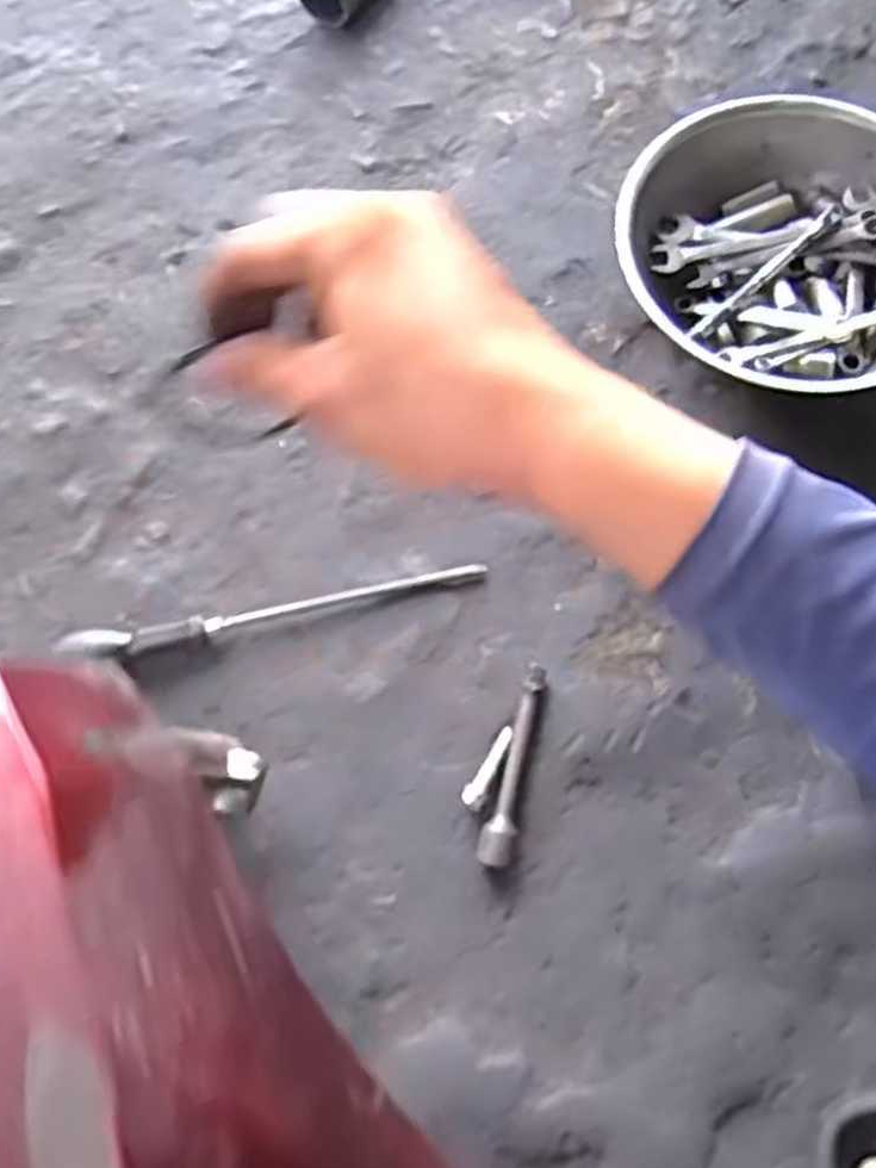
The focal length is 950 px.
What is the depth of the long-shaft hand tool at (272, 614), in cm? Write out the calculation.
Edge pixels: (61, 653), (483, 582)
Real size parallel to the image plane ≈ 30.2 cm
Size in pixels = √((483 − 61)² + (653 − 582)²) = 428 px
Distance = focal length × real size / size in pixels = 950 × 30.2 / 428 = 67.0 cm
